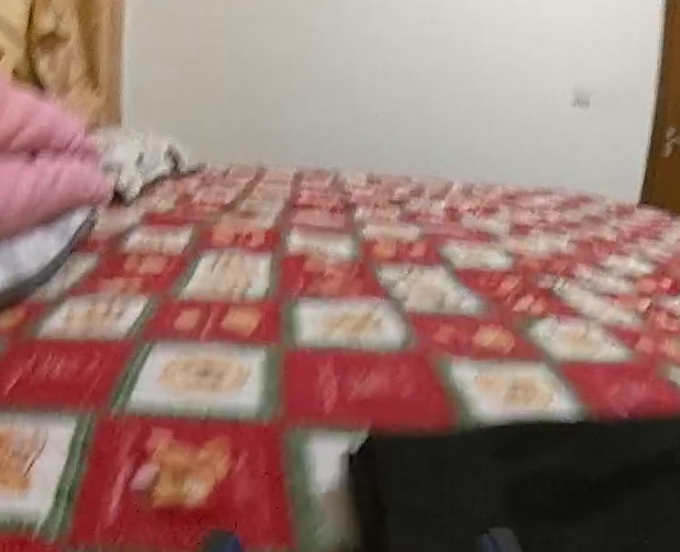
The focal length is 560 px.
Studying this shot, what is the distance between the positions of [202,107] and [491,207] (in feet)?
5.257

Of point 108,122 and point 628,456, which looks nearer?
point 628,456

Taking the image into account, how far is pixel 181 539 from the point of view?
0.196m

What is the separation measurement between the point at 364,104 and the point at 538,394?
2234 mm

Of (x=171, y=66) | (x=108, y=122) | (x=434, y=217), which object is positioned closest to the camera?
(x=434, y=217)

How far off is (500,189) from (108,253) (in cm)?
125.6

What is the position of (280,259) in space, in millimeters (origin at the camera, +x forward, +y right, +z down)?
(591, -63, -19)

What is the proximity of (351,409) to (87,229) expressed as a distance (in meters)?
0.482

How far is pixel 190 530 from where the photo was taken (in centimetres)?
20.0

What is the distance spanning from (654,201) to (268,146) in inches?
77.63

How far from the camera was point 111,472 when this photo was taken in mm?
228

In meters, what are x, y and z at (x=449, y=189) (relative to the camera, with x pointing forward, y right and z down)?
(1.418, 0.276, -0.229)

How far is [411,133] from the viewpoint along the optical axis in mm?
2456

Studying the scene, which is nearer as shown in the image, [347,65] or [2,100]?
[2,100]

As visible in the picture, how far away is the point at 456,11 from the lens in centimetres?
232.0

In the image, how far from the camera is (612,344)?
0.439 metres

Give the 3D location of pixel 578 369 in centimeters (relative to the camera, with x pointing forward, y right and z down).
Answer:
(37.8, 17.4, 6.3)

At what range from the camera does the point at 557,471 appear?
0.226 metres

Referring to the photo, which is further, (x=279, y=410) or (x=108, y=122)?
(x=108, y=122)

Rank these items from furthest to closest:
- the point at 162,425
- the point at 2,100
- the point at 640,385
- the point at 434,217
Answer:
the point at 434,217, the point at 2,100, the point at 640,385, the point at 162,425

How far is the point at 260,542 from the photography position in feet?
0.649

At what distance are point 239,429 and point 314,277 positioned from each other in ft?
0.897

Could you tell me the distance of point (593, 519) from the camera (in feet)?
0.668
